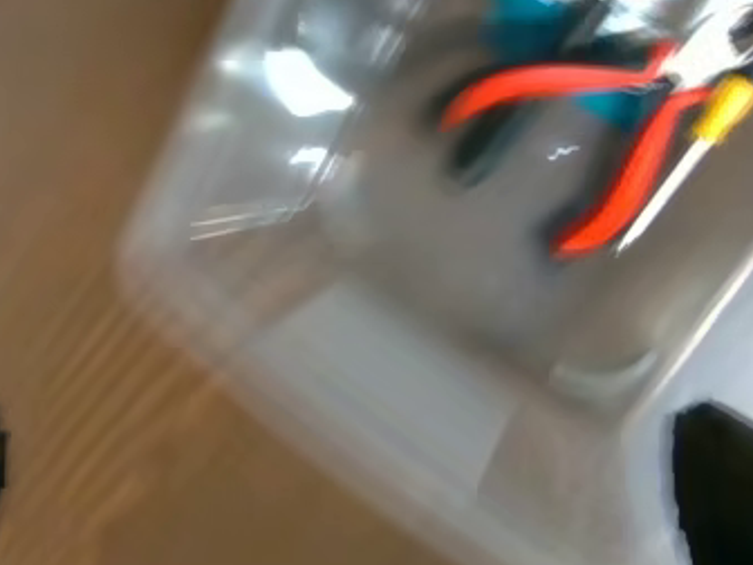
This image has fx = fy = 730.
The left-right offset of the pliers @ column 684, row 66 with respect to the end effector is 0.121 m to the right.
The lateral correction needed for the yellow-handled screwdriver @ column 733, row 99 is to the right.
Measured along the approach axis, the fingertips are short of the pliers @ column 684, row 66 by 0.174 m.
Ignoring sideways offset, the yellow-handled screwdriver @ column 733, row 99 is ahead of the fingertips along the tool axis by 0.174 m.
